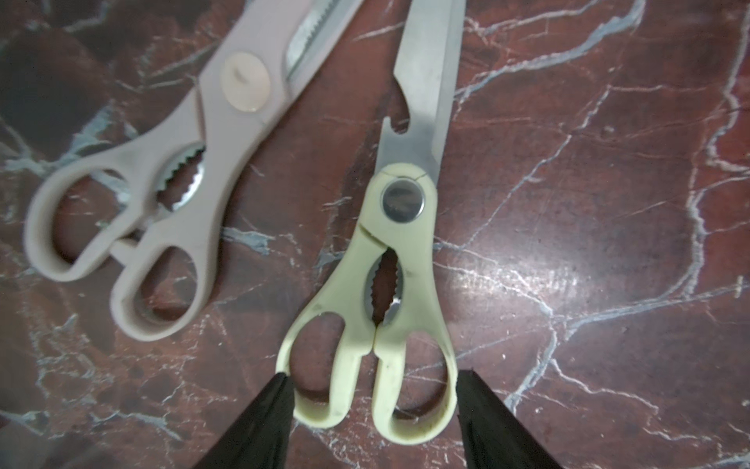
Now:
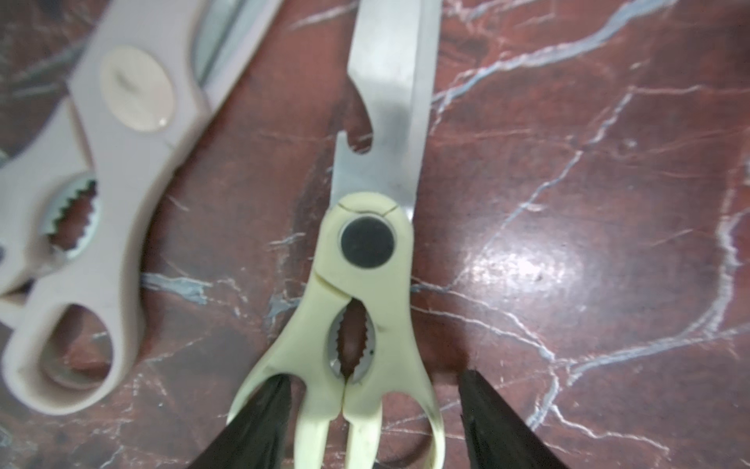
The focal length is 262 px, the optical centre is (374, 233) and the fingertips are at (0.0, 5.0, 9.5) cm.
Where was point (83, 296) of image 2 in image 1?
[181, 239]
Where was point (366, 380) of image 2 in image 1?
[395, 320]
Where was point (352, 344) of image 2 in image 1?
[384, 291]
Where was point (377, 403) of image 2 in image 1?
[403, 340]
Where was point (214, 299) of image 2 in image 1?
[275, 251]
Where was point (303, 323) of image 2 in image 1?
[348, 268]
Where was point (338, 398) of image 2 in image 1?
[371, 335]
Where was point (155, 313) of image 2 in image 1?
[227, 261]
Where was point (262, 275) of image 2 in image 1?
[315, 231]
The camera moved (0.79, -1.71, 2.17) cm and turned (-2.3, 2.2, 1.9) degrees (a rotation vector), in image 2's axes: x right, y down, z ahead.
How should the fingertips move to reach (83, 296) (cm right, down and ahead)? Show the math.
Same point in image 1: (181, 239)
Lens distortion: small
With the camera's turn undone = (181, 239) rotated by (2.3, -2.2, -1.9) degrees = (165, 235)
Parallax in x = 165 - 83 = 82 px
Pixels from centre = 165 - 374 = -209 px
Depth = (focal length · move right - pixels from centre · move ahead) / parallax = (262 · 0.79 - (-209) · 2.17) / 82 = (206.98 - (-453.53)) / 82 = 660.51 / 82 = 8.1 cm
Right of the camera = (x - centre x) · depth / focal length = (83 - 374) · 8.1 / 262 = -9.0 cm
Down from the camera = (y - centre y) · depth / focal length = (296 - 233) · 8.1 / 262 = 1.9 cm
Offset = (right, down, depth) - fingertips = (-9.0, 1.9, 8.1) - (0.0, 5.0, 9.5) = (-9.0, -3.1, -1.4) cm
Between the fingers? no
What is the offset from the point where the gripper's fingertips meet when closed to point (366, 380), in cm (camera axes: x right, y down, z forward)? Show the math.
Same point in image 1: (395, 320)
Lens distortion: small
With the camera's turn undone = (395, 320) rotated by (2.3, -2.2, -1.9) degrees = (387, 308)
Parallax in y = 308 - 380 = -72 px
Pixels from centre = 308 - 233 = 75 px
Depth = (focal length · move down - pixels from centre · move ahead) / parallax = (262 · (-1.71) - 75 · 2.17) / (-72) = (-448.02 - 162.75) / (-72) = -610.77 / (-72) = 8.5 cm
Right of the camera ≈ -0.2 cm
Down from the camera ≈ 4.5 cm
Offset = (right, down, depth) - fingertips = (-0.2, 4.5, 8.5) - (0.0, 5.0, 9.5) = (-0.2, -0.5, -1.0) cm
Between the fingers? yes
